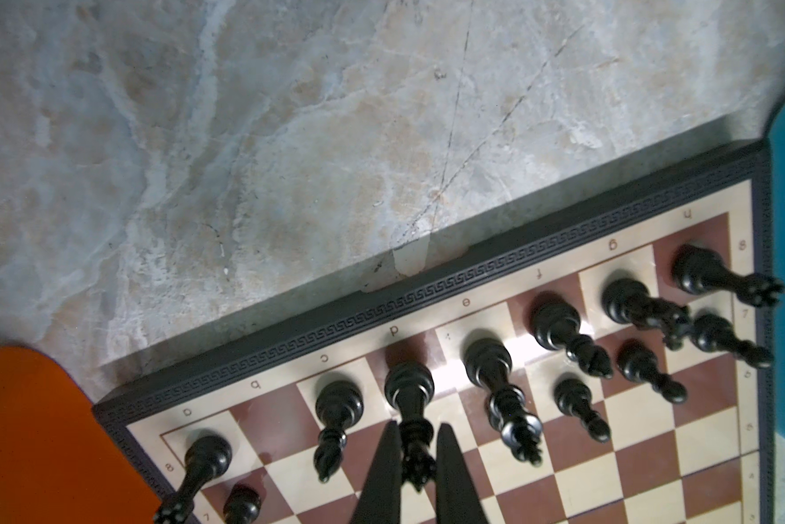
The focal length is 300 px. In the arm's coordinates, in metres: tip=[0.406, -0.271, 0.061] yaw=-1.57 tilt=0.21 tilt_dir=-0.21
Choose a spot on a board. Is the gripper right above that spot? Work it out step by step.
Board: pixel (683, 465)
Going straight down, the gripper lands at: (411, 438)
Offset right in the picture ≈ 0.142 m
Offset up in the picture ≈ -0.059 m
Picture right, in the arm's axes = (cos(yaw), sin(yaw)) = (cos(-1.57), sin(-1.57)) = (0.001, -1.000)
Picture up, in the arm's axes = (-sin(yaw), cos(yaw)) = (1.000, 0.001)
Move = offset right · picture right + offset up · picture up = 0.142 · (0.001, -1.000) + (-0.059) · (1.000, 0.001) = (-0.059, -0.142) m
Goal = tip + move = (0.406, -0.271) + (-0.059, -0.142) = (0.347, -0.413) m
Distance to move = √((-0.059)² + (-0.142)²) = 0.154 m
Lined up (within 0.02 m)? 0.154 ≥ 0.02, so no
